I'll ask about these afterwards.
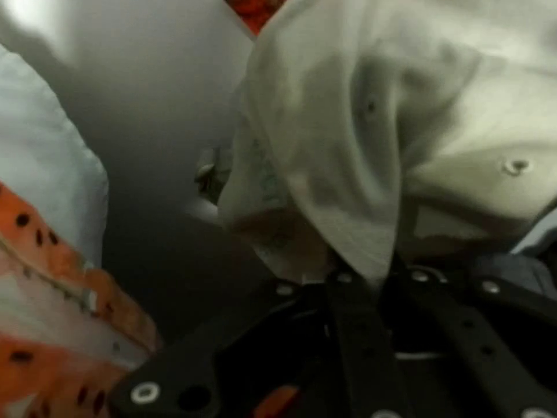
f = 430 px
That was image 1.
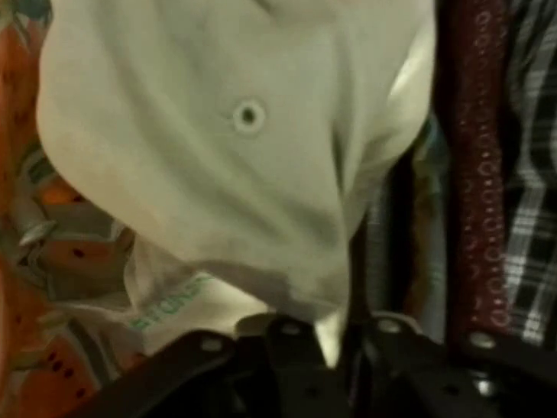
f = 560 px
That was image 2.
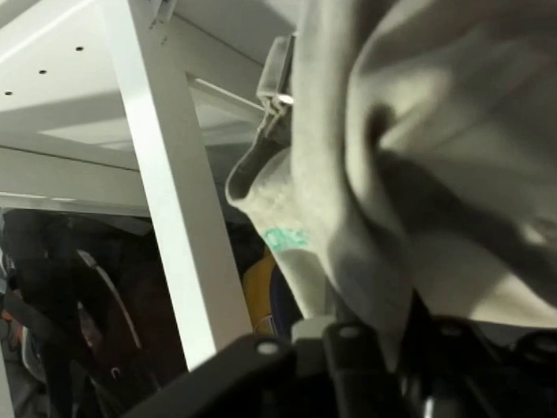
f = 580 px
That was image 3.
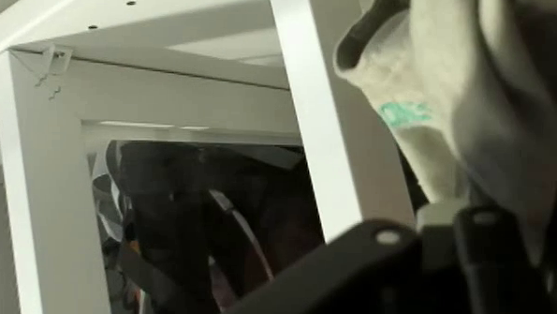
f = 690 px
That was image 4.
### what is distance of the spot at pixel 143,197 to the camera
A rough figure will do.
Roughly 464 mm

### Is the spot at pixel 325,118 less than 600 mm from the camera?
Yes

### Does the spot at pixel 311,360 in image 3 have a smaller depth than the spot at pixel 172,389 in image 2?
No

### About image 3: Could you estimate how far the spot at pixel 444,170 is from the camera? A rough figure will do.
Roughly 153 mm

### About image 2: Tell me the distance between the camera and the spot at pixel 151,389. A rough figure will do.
Roughly 101 mm

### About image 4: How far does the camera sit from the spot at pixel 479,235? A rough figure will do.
Roughly 115 mm

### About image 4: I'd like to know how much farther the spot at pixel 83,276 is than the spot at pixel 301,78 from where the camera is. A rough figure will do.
Roughly 123 mm

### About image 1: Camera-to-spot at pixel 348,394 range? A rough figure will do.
Roughly 76 mm

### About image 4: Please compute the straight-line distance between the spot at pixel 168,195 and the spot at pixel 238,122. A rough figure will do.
Roughly 71 mm

